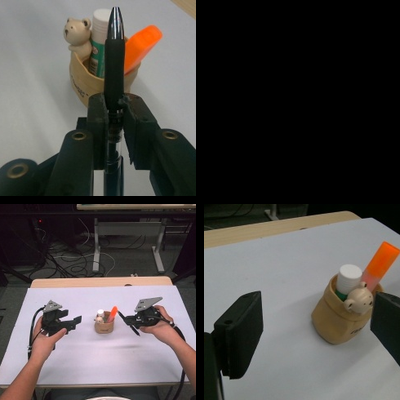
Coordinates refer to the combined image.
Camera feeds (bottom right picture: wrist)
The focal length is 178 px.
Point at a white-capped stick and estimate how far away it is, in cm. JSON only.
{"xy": [348, 278], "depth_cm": 19.3}
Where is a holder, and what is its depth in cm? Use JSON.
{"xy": [333, 322], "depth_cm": 22.8}
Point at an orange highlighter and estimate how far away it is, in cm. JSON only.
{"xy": [379, 264], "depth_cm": 21.9}
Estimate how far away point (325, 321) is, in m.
0.23
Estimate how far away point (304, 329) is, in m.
0.27
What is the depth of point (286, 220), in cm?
51.2
